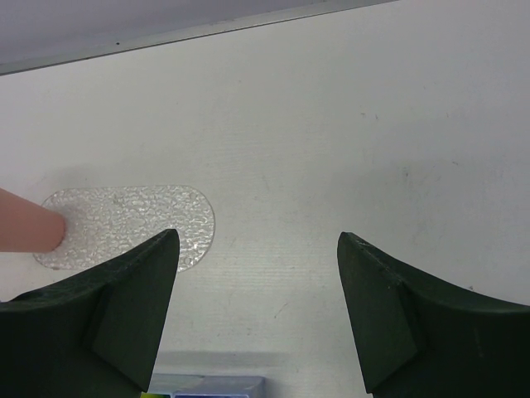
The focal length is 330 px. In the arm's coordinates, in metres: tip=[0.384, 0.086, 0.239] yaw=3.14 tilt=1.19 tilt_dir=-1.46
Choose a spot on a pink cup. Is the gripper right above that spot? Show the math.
Pink cup: pixel (25, 231)
Spot straight below the gripper: (313, 276)
Offset right in the picture ≈ -0.349 m
Offset up in the picture ≈ 0.053 m
Picture right, in the arm's axes = (cos(yaw), sin(yaw)) = (cos(3.14), sin(3.14)) = (-1.000, 0.002)
Picture up, in the arm's axes = (-sin(yaw), cos(yaw)) = (-0.002, -1.000)
Move = offset right * picture right + offset up * picture up = -0.349 * (-1.000, 0.002) + 0.053 * (-0.002, -1.000) = (0.349, -0.054) m
New position = tip + move = (0.384, 0.086) + (0.349, -0.054) = (0.733, 0.032) m
Length of the move = sqrt(0.349^2 + (-0.054)^2) = 0.353 m
Lined up (within 0.02 m)? 0.353 >= 0.02, so no
